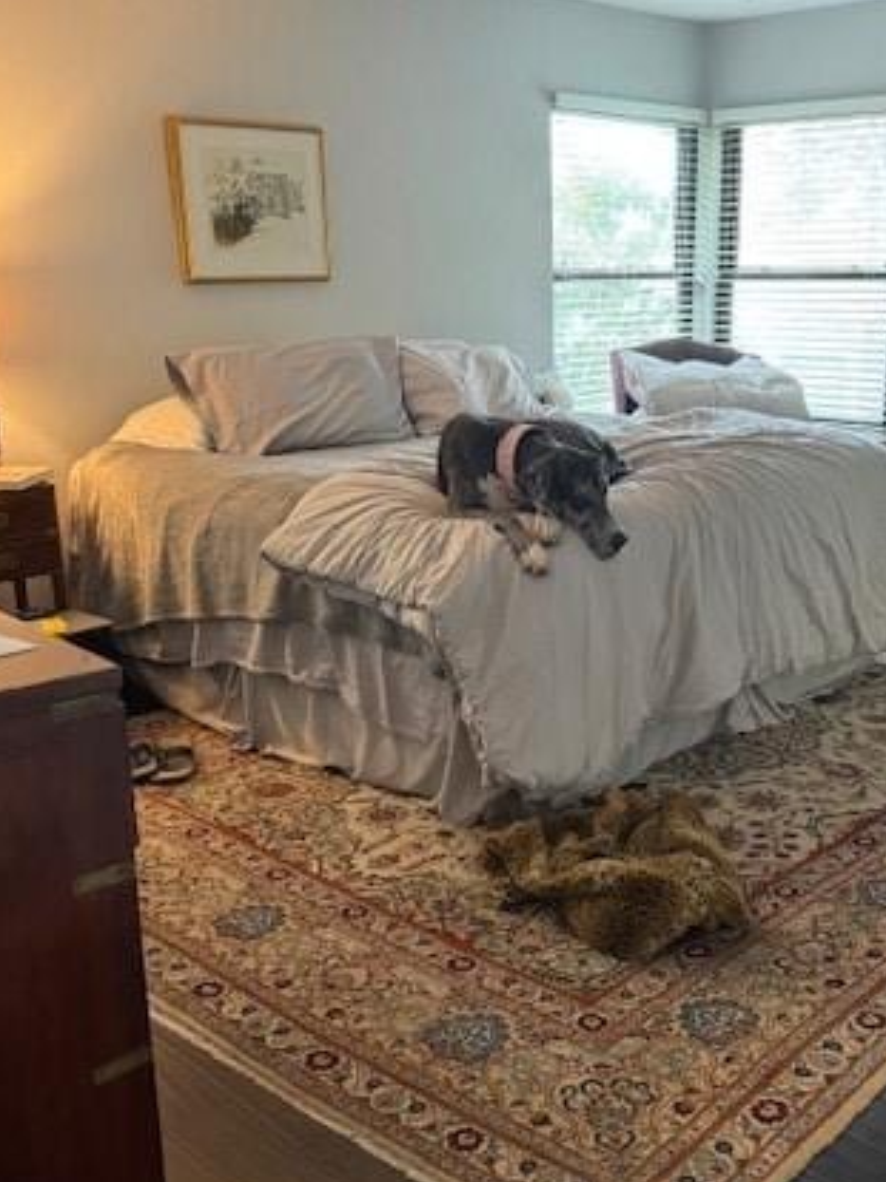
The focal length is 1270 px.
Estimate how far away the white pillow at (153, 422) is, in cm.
420.1
